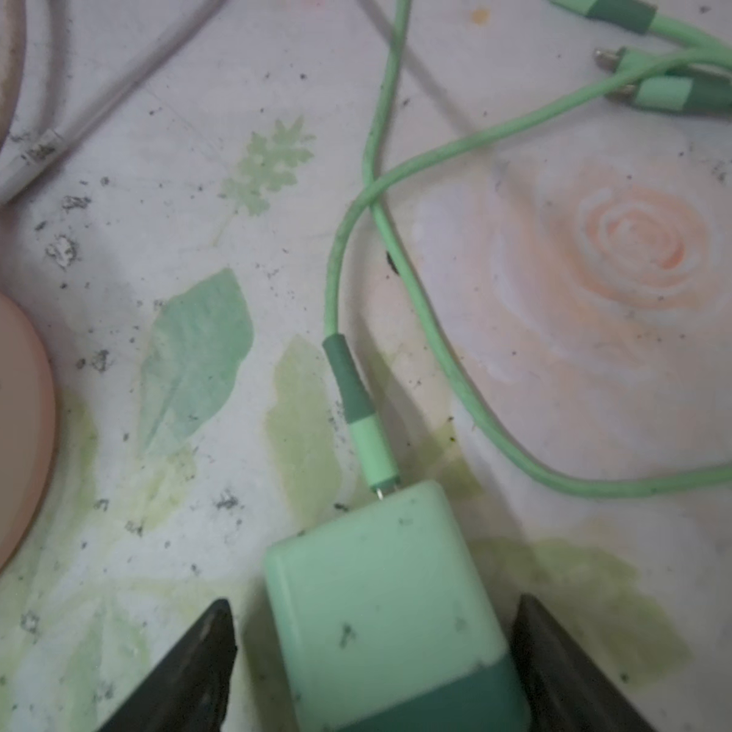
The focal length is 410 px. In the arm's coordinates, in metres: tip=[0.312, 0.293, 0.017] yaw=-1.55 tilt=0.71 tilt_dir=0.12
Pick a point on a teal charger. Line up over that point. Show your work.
Teal charger: at (398, 659)
Spot straight below the gripper: (367, 622)
Offset right in the image ≈ 0.007 m
Offset up in the image ≈ -0.001 m
Image right, in the arm's axes = (cos(yaw), sin(yaw)) = (cos(-1.55), sin(-1.55)) = (0.021, -1.000)
Image up, in the arm's axes = (-sin(yaw), cos(yaw)) = (1.000, 0.021)
Move = offset right * image right + offset up * image up = 0.007 * (0.021, -1.000) + (-0.001) * (1.000, 0.021) = (-0.001, -0.007) m
Goal = tip + move = (0.312, 0.293) + (-0.001, -0.007) = (0.311, 0.286) m
Distance to move = sqrt((-0.001)^2 + (-0.007)^2) = 0.007 m
Lined up before moving (within 0.02 m)? 0.007 < 0.02, so yes
